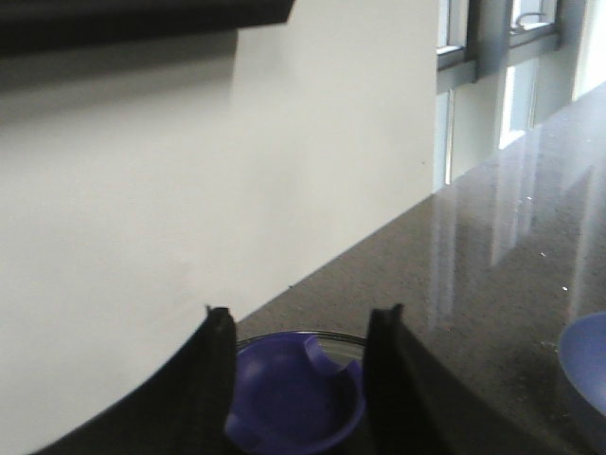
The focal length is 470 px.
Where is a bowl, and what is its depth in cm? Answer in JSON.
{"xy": [581, 350], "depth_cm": 36.7}
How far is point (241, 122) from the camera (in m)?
0.463
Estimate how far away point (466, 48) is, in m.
1.500
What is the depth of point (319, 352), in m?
0.199
